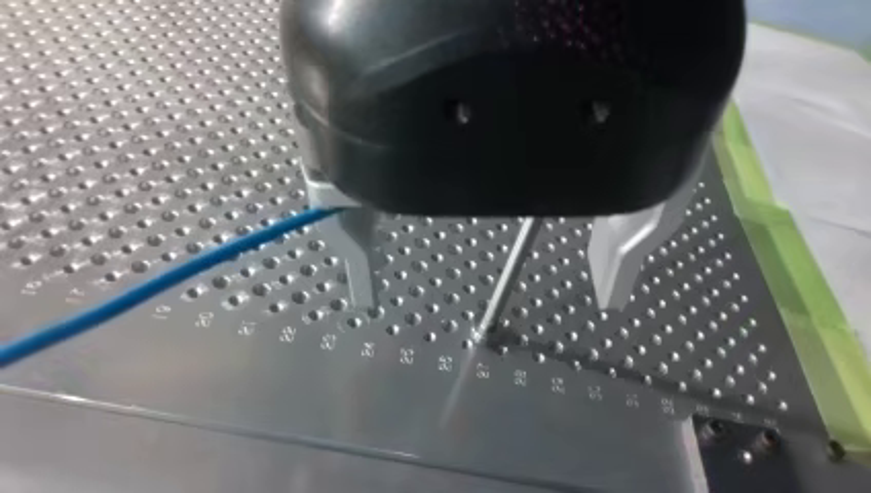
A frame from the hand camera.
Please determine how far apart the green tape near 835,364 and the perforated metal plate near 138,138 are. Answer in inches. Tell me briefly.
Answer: Around 17.6 inches, point to point.
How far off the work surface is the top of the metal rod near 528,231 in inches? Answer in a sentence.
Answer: Its top is 3.3 inches up.
